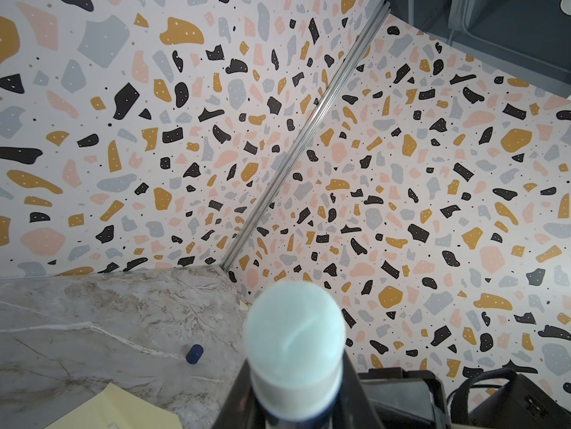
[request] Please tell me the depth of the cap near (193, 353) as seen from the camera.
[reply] From the lens, the cap near (193, 353) is about 19.1 inches away.
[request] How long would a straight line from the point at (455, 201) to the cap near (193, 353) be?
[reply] The real-world distance between the point at (455, 201) and the cap near (193, 353) is approximately 28.4 inches.
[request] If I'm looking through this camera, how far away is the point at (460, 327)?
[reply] The camera sees the point at (460, 327) at a depth of 22.5 inches.
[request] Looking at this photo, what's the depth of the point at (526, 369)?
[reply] The photo places the point at (526, 369) at a depth of 19.9 inches.
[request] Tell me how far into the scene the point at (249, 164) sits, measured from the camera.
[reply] Along the camera's viewing axis, the point at (249, 164) is 28.4 inches out.
